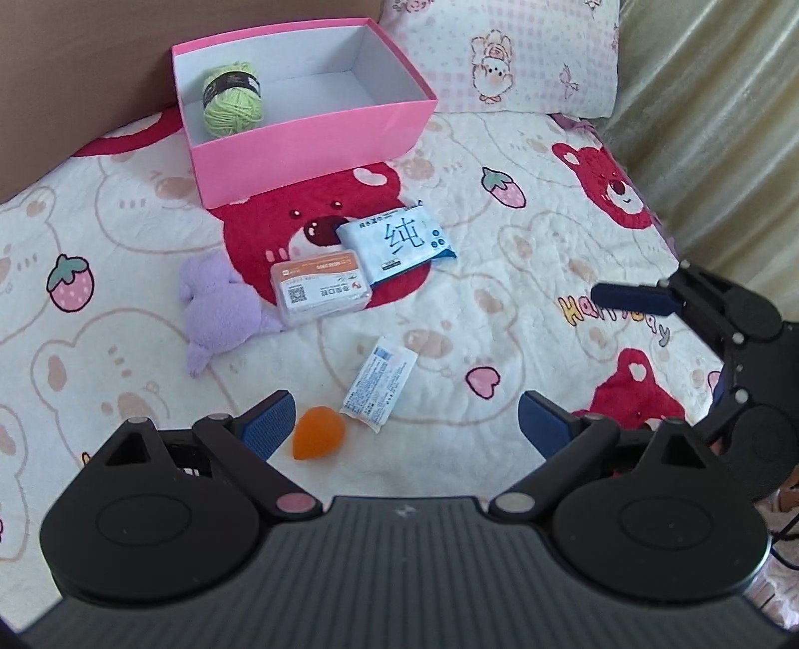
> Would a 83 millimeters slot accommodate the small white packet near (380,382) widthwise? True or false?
True.
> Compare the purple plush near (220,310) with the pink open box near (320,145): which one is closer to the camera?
The purple plush.
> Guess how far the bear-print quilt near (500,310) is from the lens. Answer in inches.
17.2 inches.
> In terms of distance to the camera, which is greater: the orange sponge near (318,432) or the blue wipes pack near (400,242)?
The blue wipes pack.
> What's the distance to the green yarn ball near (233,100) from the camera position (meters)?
0.352 meters.
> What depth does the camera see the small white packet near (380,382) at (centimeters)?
33.7 centimeters.
